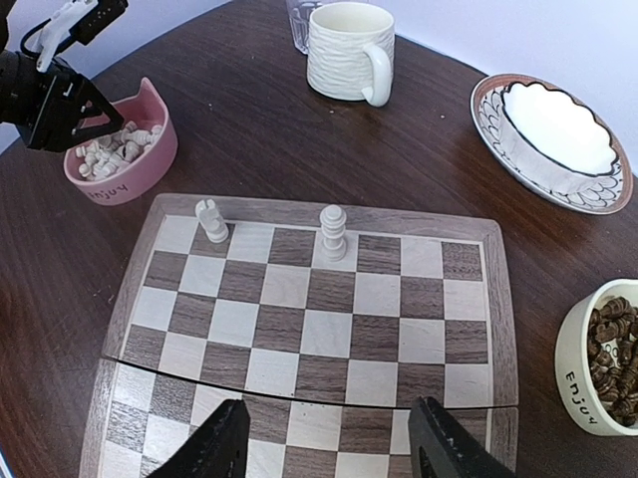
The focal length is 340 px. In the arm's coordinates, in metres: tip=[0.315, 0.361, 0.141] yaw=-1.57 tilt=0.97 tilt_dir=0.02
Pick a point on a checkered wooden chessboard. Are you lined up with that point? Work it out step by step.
Checkered wooden chessboard: at (300, 438)
Spot straight below the gripper: (333, 421)
Offset right in the picture ≈ -0.020 m
Offset up in the picture ≈ -0.010 m
Picture right, in the arm's axes = (cos(yaw), sin(yaw)) = (cos(-1.57), sin(-1.57)) = (0.001, -1.000)
Picture up, in the arm's axes = (-sin(yaw), cos(yaw)) = (1.000, 0.001)
Move = offset right × picture right + offset up × picture up = -0.020 × (0.001, -1.000) + (-0.010) × (1.000, 0.001) = (-0.010, 0.020) m
New position = tip + move = (0.315, 0.361) + (-0.010, 0.020) = (0.305, 0.381) m
Distance to move = √((-0.010)² + 0.020²) = 0.022 m
Lined up (within 0.02 m)? 0.022 ≥ 0.02, so no
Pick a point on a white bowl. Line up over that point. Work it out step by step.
White bowl: at (552, 138)
Spot straight below the gripper: (333, 421)
Offset right in the picture ≈ 0.248 m
Offset up in the picture ≈ 0.250 m
Picture right, in the arm's axes = (cos(yaw), sin(yaw)) = (cos(-1.57), sin(-1.57)) = (0.001, -1.000)
Picture up, in the arm's axes = (-sin(yaw), cos(yaw)) = (1.000, 0.001)
Move = offset right × picture right + offset up × picture up = 0.248 × (0.001, -1.000) + 0.250 × (1.000, 0.001) = (0.250, -0.248) m
New position = tip + move = (0.315, 0.361) + (0.250, -0.248) = (0.565, 0.113) m
Distance to move = √(0.250² + (-0.248)²) = 0.352 m
Lined up before the move (within 0.02 m)? 0.352 ≥ 0.02, so no
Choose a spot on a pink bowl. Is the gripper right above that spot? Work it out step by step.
Pink bowl: at (145, 109)
Spot straight below the gripper: (333, 421)
Offset right in the picture ≈ -0.207 m
Offset up in the picture ≈ 0.294 m
Picture right, in the arm's axes = (cos(yaw), sin(yaw)) = (cos(-1.57), sin(-1.57)) = (0.001, -1.000)
Picture up, in the arm's axes = (-sin(yaw), cos(yaw)) = (1.000, 0.001)
Move = offset right × picture right + offset up × picture up = -0.207 × (0.001, -1.000) + 0.294 × (1.000, 0.001) = (0.294, 0.207) m
New position = tip + move = (0.315, 0.361) + (0.294, 0.207) = (0.609, 0.568) m
Distance to move = √(0.294² + 0.207²) = 0.360 m
Lined up (within 0.02 m)? 0.360 ≥ 0.02, so no
